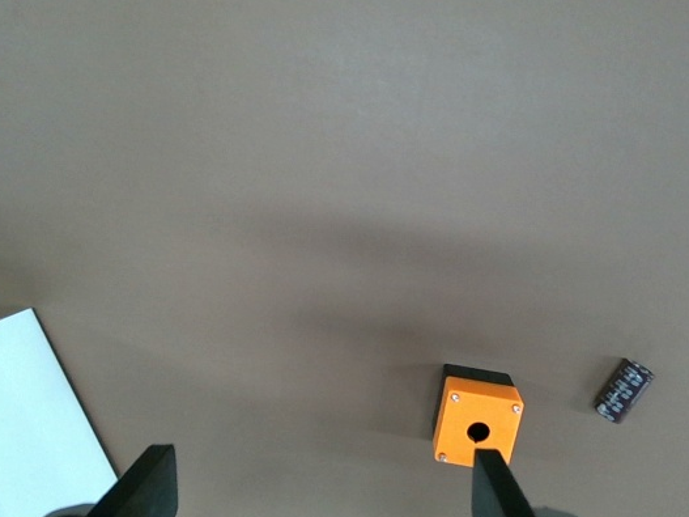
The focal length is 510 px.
Report the depth value at the spot at pixel x=136, y=346.
Answer: 0.566 meters
How long would a straight line from the spot at pixel x=30, y=483 to the spot at pixel x=464, y=435 be?
Answer: 0.425 meters
Looking at this photo, what's the depth of the orange cube? (Use 'None' if it's out of view.)
Answer: 0.471 meters
